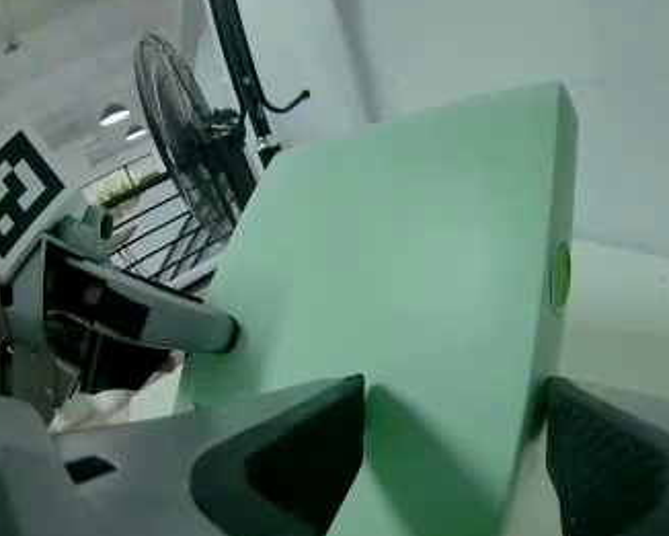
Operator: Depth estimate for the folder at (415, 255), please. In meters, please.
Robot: around 0.105 m
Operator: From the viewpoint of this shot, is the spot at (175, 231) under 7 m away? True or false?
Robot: true
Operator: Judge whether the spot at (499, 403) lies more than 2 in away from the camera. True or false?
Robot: true
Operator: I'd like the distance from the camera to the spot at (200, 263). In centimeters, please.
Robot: around 322.3 cm
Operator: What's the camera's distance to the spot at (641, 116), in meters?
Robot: around 0.181 m
